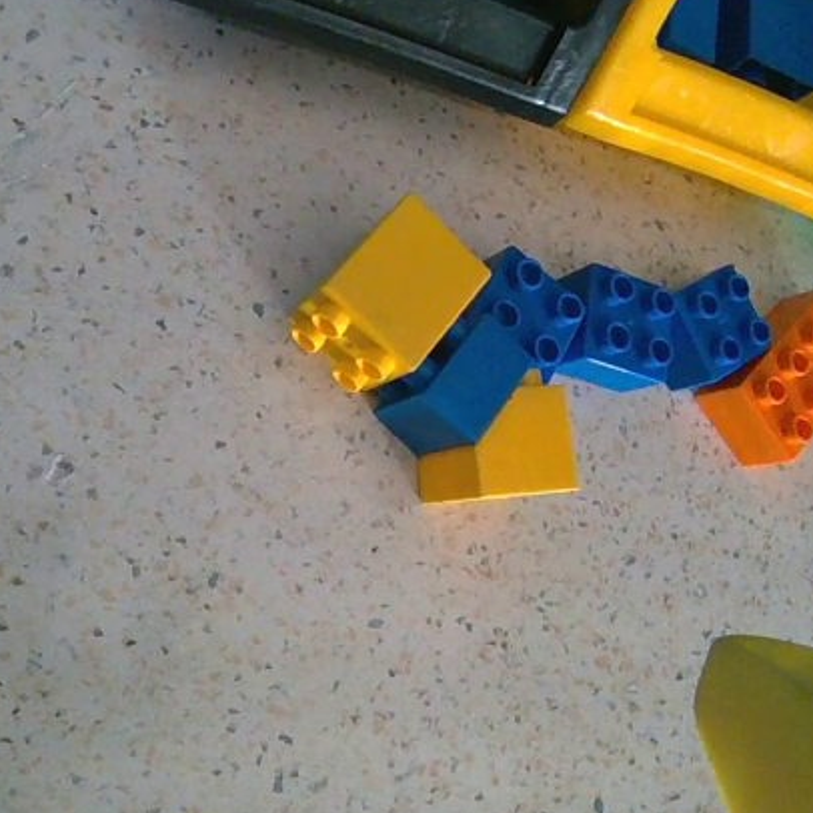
[request] Which is horizontally closer to the right edge of the image, the orange brick at <793, 373> or the yellow brick at <399, 289>? Format: JSON
[reply] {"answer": "the orange brick"}
[request] From the camera's view, to which side is the orange brick at <793, 373> displaced from the gripper, right or left? Format: JSON
[reply] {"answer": "right"}
